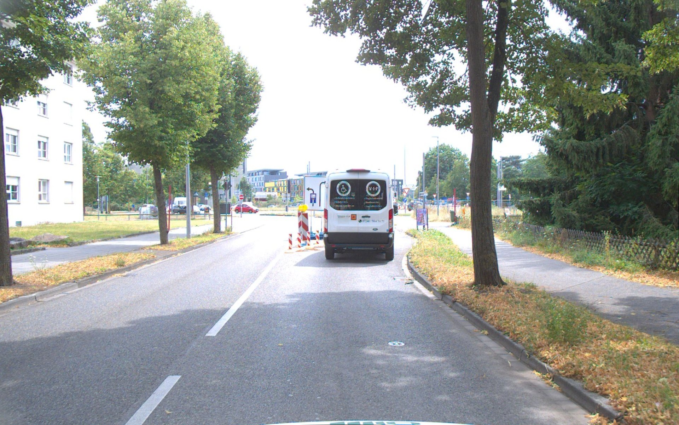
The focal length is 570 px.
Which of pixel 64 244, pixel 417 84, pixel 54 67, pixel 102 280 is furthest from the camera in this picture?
pixel 64 244

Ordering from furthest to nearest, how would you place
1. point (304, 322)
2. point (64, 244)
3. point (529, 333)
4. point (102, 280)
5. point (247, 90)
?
point (247, 90)
point (64, 244)
point (102, 280)
point (304, 322)
point (529, 333)

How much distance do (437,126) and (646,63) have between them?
4065 mm

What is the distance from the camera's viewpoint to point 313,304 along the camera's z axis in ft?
29.1

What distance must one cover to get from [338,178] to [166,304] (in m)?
7.32

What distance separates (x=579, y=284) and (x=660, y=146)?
418 inches

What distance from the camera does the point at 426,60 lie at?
9669 mm

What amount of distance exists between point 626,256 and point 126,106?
15.4m

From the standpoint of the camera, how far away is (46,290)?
10193 millimetres

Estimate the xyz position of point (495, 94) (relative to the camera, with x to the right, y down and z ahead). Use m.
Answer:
(2.57, -1.87, 9.76)

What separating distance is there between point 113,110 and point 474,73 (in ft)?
45.0

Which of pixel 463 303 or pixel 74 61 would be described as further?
pixel 74 61

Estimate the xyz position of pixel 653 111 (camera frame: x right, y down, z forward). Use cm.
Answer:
(1174, -352, 2173)

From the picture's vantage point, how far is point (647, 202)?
20302 mm

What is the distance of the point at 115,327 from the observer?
7.27 meters

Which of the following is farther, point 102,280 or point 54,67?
point 102,280

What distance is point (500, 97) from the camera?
32.0 feet

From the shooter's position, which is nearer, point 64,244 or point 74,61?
point 74,61

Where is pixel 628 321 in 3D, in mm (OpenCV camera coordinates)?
(3407, 1286, 6861)

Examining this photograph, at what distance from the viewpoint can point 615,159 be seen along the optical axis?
20.5 m

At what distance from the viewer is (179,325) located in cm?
723

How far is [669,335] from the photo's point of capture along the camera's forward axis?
608 cm

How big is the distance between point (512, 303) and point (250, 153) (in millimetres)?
24822
